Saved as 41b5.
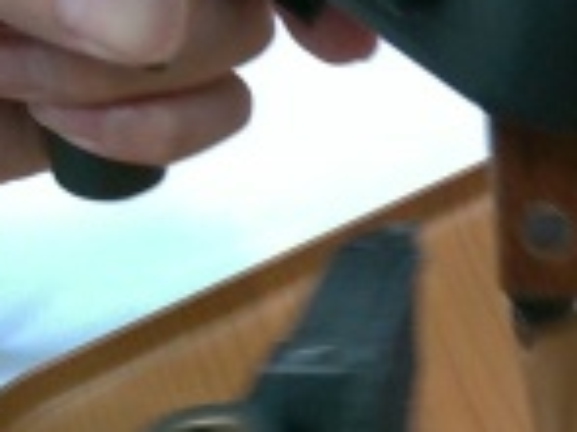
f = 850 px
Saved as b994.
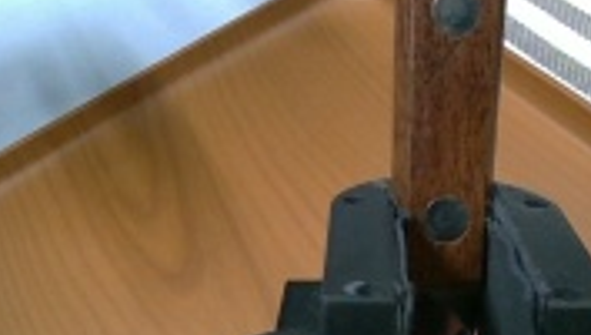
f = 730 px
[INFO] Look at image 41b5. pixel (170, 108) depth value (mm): 183
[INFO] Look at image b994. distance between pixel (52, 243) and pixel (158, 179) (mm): 46
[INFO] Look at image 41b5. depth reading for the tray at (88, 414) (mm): 290
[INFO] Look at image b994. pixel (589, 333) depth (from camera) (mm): 69
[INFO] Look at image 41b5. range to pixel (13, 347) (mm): 334
